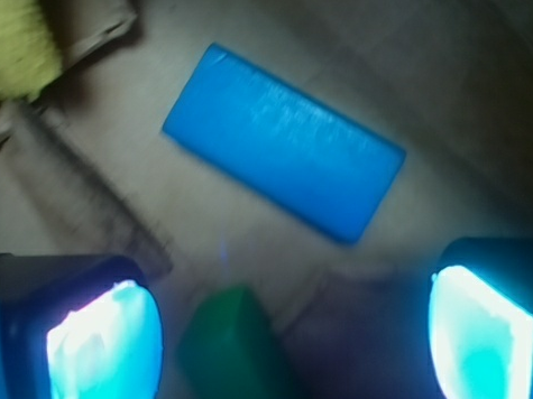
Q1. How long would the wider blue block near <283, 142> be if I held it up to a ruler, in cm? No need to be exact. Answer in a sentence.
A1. The longest side of the wider blue block near <283, 142> is approximately 6 cm.

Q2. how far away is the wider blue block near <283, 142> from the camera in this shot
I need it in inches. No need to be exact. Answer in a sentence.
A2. The wider blue block near <283, 142> has a depth from the camera of 4 in.

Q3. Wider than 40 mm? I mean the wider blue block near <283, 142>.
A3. nope

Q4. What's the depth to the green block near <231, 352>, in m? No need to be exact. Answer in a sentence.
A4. The estimated depth of the green block near <231, 352> from the camera is 0.08 m.

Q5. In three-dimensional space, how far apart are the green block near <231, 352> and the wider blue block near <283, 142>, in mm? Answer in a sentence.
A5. The 3D distance between the green block near <231, 352> and the wider blue block near <283, 142> comes to 51 mm.

